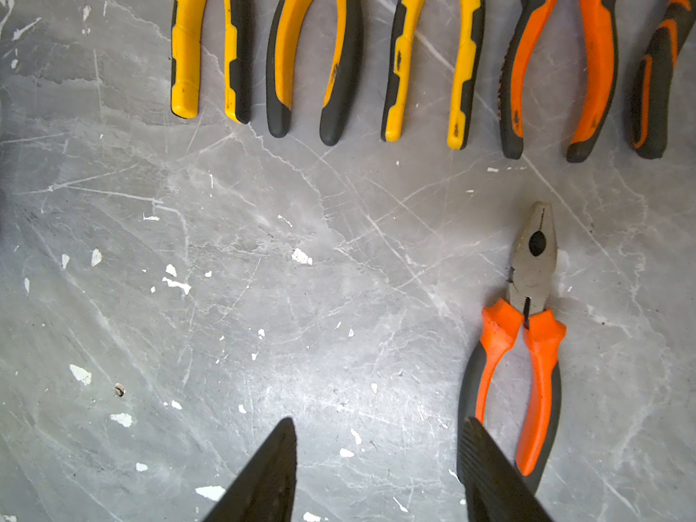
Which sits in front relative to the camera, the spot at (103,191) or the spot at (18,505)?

the spot at (103,191)

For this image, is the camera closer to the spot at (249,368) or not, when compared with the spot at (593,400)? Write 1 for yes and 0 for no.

0

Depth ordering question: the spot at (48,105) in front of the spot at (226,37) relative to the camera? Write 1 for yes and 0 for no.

0

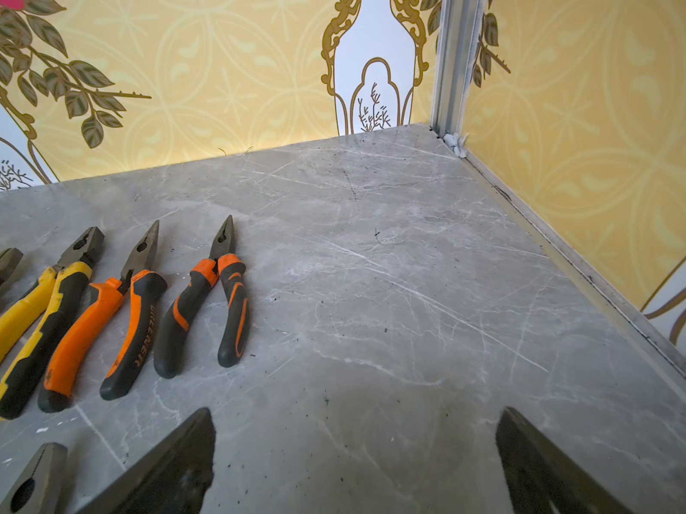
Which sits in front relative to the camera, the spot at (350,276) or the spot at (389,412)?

the spot at (389,412)

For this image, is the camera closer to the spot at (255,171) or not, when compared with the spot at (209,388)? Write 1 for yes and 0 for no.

0

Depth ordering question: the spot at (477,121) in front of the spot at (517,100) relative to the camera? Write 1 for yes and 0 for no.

0

